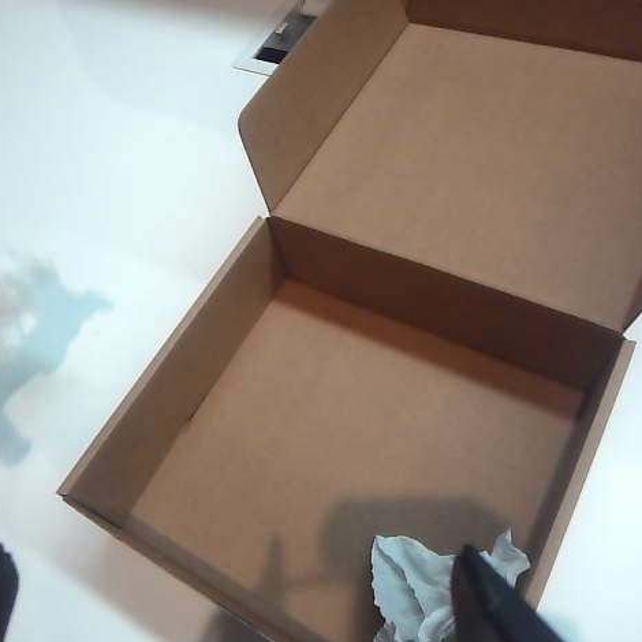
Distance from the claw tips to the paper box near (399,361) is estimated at 0.272 metres.
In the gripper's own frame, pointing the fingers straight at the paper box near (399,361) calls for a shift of 0.065 metres to the right and 0.123 metres down.
